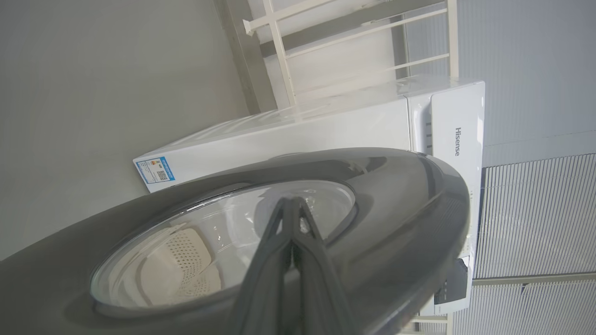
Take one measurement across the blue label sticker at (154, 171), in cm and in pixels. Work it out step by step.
Real span ≈ 6.3 cm
Opposite edges: (152, 158), (157, 182)
Span in pixels = √((157 - 152)² + (182 - 158)²) = 25 px
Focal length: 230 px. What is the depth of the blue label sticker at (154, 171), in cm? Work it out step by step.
Distance = focal length · real span / span in pixels = 230 · 6.3 / 25 = 58.0 cm
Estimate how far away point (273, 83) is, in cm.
104.7
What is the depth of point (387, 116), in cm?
38.1
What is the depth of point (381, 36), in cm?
94.1
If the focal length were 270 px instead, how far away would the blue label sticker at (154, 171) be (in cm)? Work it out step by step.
Distance = focal length · real span / span in pixels = 270 · 6.3 / 25 = 68.0 cm
